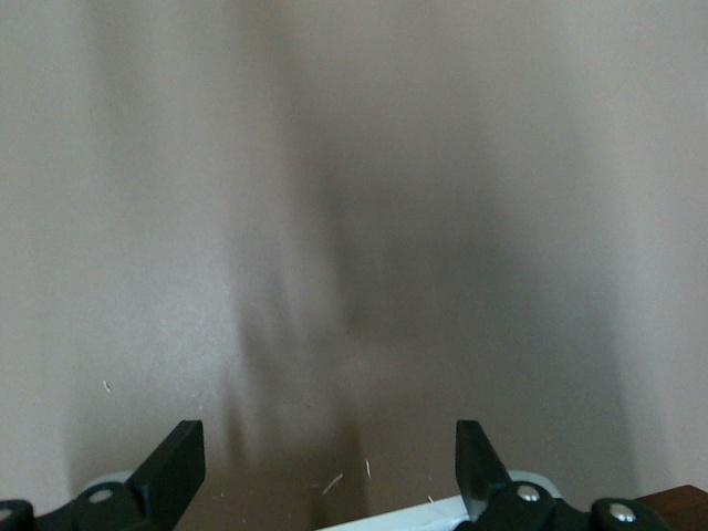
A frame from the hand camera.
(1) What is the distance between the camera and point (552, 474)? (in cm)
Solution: Somewhere near 29.2 cm.
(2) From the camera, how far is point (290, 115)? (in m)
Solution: 0.276 m.
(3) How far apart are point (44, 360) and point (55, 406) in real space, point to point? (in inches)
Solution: Somewhere around 1.1 in.
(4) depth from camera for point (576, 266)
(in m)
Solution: Around 0.301 m.
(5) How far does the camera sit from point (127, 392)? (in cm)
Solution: Close to 25.5 cm.
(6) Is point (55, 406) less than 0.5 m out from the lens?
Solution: yes
